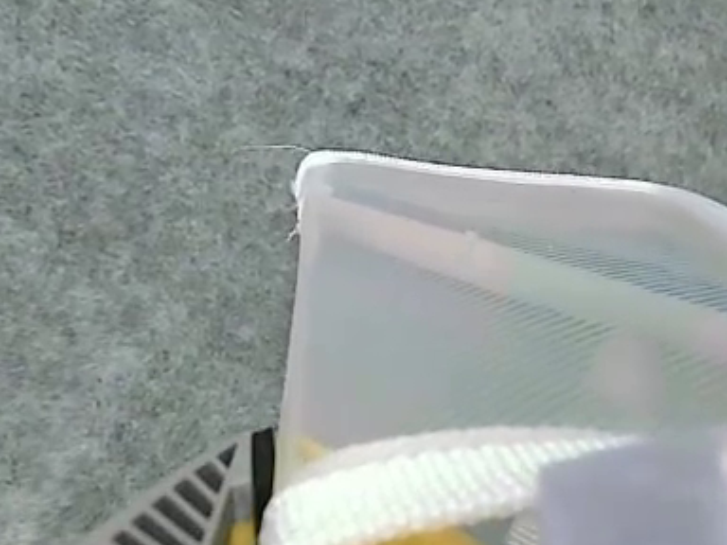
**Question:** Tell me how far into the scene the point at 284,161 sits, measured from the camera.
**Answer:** 28.2 centimeters

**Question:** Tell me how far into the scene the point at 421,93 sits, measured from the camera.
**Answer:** 29.3 centimeters

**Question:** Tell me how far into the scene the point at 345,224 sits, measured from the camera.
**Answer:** 26.3 centimeters

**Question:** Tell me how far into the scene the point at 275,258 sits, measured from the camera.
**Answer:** 28.0 centimeters

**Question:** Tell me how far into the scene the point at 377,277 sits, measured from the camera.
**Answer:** 25.0 centimeters

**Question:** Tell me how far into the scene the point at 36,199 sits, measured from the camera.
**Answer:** 26.5 centimeters

